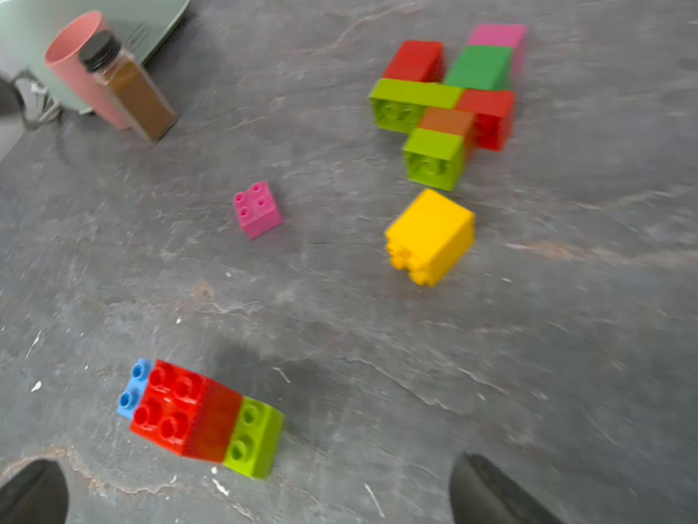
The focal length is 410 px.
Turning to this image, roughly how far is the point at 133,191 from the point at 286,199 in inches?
7.35

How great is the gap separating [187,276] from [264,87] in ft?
0.68

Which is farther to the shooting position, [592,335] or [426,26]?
[426,26]

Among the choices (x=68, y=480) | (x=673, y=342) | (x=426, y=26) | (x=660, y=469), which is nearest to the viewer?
(x=660, y=469)

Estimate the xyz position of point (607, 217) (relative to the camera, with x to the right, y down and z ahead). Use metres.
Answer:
(0.142, -0.025, 0.271)

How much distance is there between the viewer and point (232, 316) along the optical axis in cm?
29.8

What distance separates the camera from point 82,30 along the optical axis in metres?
0.39

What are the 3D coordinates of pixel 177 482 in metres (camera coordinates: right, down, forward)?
(-0.112, 0.134, 0.251)

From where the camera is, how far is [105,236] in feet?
1.23

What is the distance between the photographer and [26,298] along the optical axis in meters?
0.36

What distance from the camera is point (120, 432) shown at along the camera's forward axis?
10.83 inches

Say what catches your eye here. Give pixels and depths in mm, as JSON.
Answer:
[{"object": "pink brick", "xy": [257, 207], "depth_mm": 311}, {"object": "lime brick", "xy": [254, 437], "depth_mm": 196}, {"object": "square red brick", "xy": [170, 405], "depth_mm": 171}, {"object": "yellow brick", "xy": [428, 237], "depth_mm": 255}]

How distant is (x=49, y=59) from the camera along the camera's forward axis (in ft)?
1.22

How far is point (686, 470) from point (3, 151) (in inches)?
32.91

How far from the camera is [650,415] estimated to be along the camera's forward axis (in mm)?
225

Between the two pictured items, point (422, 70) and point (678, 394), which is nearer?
point (678, 394)

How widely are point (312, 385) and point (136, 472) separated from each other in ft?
0.45

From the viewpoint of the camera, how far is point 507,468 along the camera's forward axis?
0.23 metres
